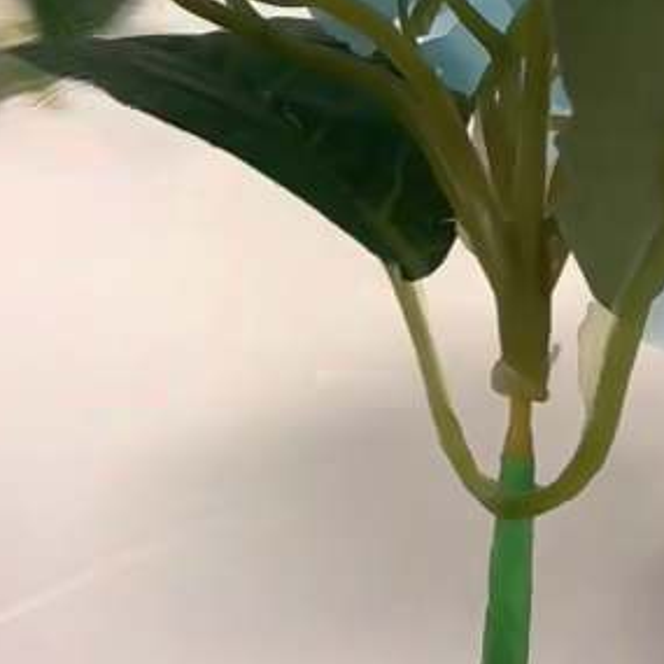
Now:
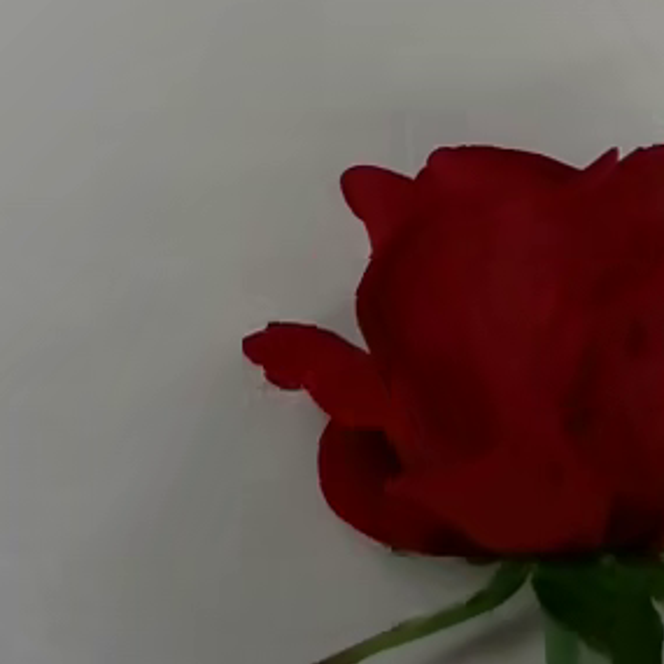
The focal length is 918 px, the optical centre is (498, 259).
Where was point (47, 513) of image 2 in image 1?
[633, 538]
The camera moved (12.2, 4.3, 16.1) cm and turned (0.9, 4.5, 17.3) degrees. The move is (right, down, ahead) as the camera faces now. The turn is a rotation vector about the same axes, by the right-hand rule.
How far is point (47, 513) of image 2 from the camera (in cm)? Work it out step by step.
In image 1: (633, 538)
Lens distortion: small
With the camera's turn undone = (633, 538) rotated by (-0.9, -4.5, -17.3) degrees = (640, 508)
Parallax in x = 640 − 47 = 593 px
Pixels from centre = 640 − 498 = 142 px
Depth = (focal length × move right − pixels from centre × move ahead) / parallax = (918 × 12.2 − 142 × 16.1) / 593 = (11199.6 − 2286.2) / 593 = 8913.4 / 593 = 15.0 cm
